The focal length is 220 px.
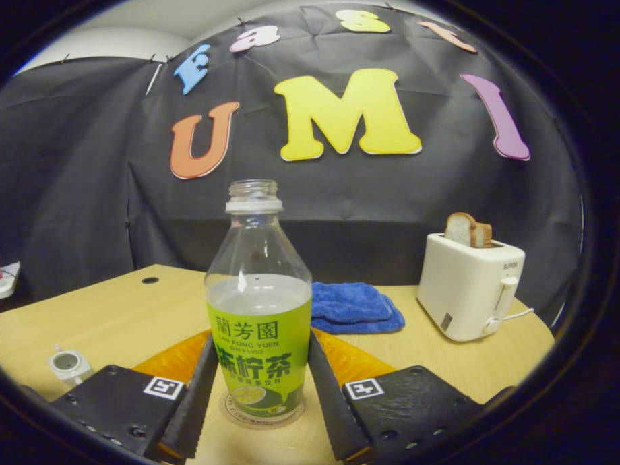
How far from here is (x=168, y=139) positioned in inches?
27.27

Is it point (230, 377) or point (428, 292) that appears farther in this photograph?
point (428, 292)

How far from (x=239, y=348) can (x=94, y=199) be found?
92.8 centimetres

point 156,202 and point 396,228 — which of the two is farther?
point 156,202

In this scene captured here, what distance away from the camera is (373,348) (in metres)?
0.263

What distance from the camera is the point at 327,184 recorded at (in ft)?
1.819

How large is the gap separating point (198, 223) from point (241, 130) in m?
0.364

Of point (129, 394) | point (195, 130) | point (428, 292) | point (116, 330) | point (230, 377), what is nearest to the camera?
point (129, 394)

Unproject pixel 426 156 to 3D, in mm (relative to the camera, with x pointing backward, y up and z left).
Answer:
(-468, 215, -296)

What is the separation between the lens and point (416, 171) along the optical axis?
1.588 ft

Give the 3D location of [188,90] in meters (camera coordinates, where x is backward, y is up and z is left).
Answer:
(-0.656, 0.711, 0.454)

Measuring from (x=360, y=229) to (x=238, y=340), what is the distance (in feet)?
1.581

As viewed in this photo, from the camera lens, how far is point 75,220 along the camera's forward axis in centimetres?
47.0

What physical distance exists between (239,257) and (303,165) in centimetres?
51.1

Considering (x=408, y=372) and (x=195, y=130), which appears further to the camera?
(x=195, y=130)

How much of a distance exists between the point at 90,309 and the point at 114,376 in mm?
466

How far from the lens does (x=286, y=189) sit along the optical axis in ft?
1.915

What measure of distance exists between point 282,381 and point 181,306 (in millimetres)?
352

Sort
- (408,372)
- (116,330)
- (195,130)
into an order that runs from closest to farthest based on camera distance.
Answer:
(408,372) < (116,330) < (195,130)

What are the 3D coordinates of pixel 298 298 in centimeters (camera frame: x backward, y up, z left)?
(-10.6, -3.6, 0.5)

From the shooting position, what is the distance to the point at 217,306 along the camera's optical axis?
0.096m

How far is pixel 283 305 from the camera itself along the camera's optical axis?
9.9 cm

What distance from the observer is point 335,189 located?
21.65 inches
